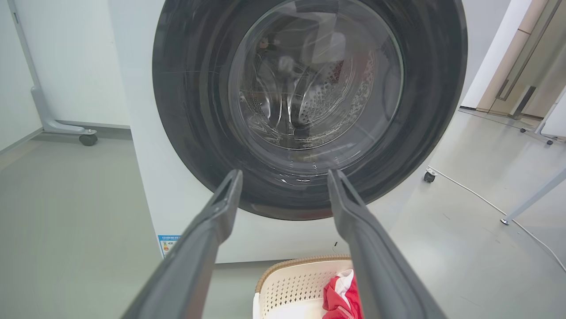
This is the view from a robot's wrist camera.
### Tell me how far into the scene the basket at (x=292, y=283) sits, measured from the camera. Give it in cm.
50.7 centimetres.

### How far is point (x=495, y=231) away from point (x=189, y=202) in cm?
139.2 centimetres.

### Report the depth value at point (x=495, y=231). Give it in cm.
102.0 centimetres.

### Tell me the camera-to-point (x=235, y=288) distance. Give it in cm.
55.5 centimetres.

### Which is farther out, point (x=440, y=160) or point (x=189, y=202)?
Point (x=440, y=160).

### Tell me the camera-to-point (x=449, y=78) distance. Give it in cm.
34.1 centimetres.

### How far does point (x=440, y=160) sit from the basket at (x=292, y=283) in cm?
164.4 centimetres.

